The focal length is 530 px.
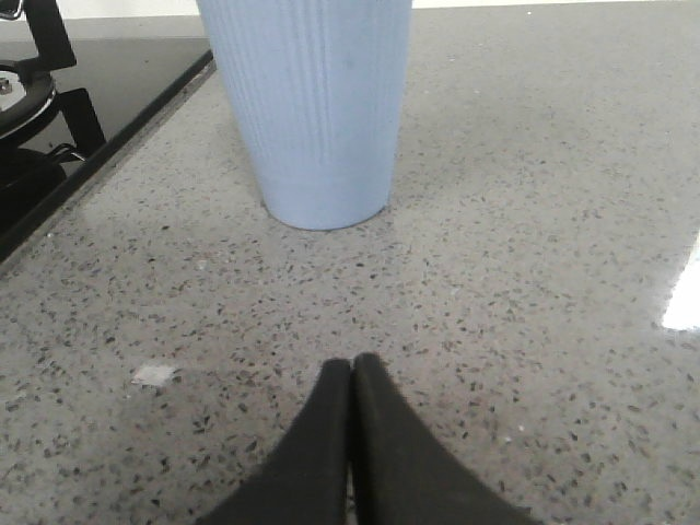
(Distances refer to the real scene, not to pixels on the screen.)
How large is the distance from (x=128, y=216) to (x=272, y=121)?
3.66 inches

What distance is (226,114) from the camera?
1.074 feet

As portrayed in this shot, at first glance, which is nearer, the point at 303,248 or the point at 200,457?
the point at 200,457

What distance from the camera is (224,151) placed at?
288 mm

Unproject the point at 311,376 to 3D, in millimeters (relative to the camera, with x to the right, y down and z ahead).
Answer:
(-13, 38, 162)

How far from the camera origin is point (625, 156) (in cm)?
26.3

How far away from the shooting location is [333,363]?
0.117 m

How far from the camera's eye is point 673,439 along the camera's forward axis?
142mm

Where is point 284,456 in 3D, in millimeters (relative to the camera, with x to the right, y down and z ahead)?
(-10, 30, 78)

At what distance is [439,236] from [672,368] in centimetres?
9.2

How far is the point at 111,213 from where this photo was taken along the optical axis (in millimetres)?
243

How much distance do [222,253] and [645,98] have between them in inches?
10.35

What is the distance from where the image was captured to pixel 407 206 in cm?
23.6

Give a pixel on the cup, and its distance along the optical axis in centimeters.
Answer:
[308, 109], 18.2 centimeters

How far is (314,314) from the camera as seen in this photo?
0.604 ft

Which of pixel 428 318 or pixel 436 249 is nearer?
pixel 428 318

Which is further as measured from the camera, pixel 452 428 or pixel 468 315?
pixel 468 315

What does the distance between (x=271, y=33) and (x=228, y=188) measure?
0.104 m
